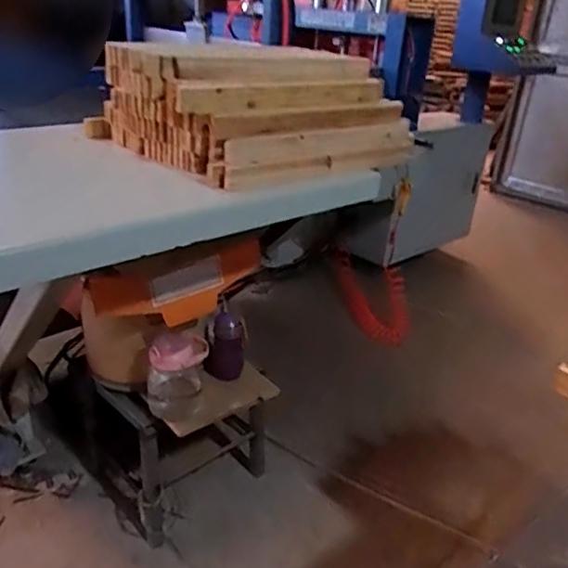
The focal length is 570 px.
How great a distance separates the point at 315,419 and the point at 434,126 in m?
1.224

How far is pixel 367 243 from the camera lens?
240.1 centimetres

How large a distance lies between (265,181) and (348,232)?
1607 mm

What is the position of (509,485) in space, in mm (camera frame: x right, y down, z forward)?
(666, 597, 1685)

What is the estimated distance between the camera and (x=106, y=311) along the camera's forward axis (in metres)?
1.094

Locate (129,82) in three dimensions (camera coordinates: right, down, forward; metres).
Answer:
(-0.283, -0.370, 1.044)

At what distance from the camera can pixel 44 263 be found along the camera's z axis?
0.719 metres

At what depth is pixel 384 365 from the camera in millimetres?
2138

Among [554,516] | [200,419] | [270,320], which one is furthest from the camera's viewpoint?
[270,320]

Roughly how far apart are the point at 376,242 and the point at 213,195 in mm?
1523

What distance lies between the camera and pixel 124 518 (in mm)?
1425

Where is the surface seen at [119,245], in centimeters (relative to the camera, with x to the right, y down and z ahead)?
(-22.5, -5.3, 77.9)

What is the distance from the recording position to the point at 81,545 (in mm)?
1333

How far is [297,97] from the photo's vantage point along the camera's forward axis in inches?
40.87

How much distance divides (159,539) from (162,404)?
32.8cm

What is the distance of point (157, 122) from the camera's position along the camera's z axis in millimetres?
1015

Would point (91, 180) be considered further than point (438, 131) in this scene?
No

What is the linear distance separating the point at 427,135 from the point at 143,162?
1.460 m

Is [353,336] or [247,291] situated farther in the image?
[247,291]

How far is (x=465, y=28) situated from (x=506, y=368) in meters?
1.329

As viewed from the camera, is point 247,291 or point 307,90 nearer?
point 307,90

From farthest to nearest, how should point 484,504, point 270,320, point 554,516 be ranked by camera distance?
point 270,320
point 484,504
point 554,516

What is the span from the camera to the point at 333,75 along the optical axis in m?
1.183
